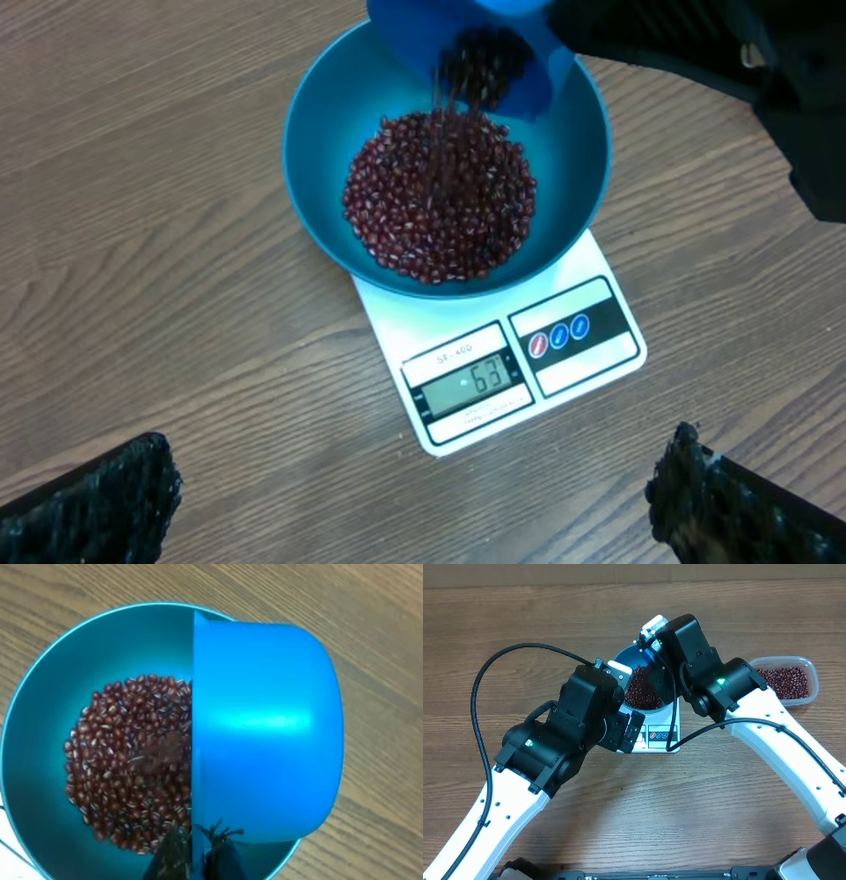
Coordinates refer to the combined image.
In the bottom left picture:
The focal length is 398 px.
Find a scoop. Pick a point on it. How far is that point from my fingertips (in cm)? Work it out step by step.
Where the fingertips would meet: pixel (207, 854), depth: about 9.5 cm
Scoop: pixel (266, 730), depth: about 10.5 cm
Ahead = object depth - fingertip depth = 10.5 - 9.5 = 1.0 cm
Right of the fingertips: about 1.6 cm
Down from the fingertips: about -2.9 cm
Distance = sqrt(ahead^2 + right^2 + down^2) = sqrt(1.0^2 + 1.6^2 + (-2.9)^2) = 3.5 cm
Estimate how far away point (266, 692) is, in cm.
10.7
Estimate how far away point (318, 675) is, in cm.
11.3
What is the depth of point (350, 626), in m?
0.366
